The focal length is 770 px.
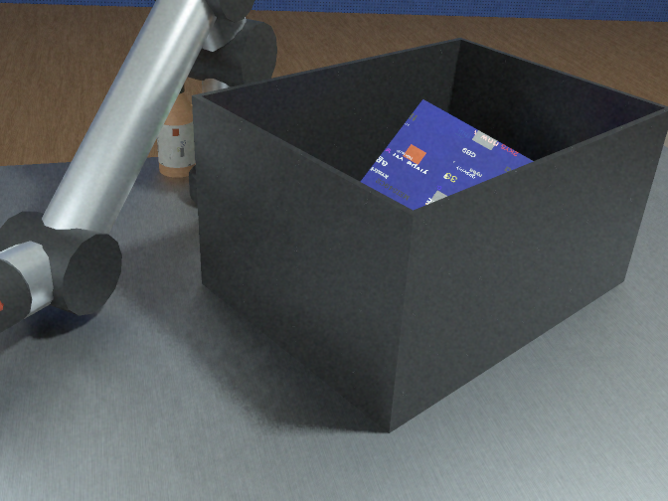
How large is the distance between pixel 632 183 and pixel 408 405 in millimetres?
352

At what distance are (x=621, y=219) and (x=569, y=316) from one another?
12.2 cm

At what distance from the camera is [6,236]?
0.76m

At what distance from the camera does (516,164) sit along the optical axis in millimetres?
858

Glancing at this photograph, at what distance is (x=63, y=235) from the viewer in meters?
0.75

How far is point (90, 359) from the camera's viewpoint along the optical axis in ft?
2.45

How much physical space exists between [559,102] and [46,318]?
618 millimetres

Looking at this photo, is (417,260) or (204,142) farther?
(204,142)

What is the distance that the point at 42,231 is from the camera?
75.8 cm

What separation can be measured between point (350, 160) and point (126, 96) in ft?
0.90

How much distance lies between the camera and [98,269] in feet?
2.54

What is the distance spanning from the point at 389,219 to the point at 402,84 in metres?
0.40

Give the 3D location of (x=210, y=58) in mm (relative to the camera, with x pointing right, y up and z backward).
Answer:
(-146, 227, -914)

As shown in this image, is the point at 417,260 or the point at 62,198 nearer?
the point at 417,260

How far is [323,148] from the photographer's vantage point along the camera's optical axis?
2.930 ft

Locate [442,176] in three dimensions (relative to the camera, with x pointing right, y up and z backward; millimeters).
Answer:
(120, 82, -839)

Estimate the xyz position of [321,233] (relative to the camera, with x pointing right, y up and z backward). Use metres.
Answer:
(-0.010, 0.015, -0.658)

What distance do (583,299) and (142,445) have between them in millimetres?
492

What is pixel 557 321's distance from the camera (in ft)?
2.70

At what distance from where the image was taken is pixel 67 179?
78.0 centimetres
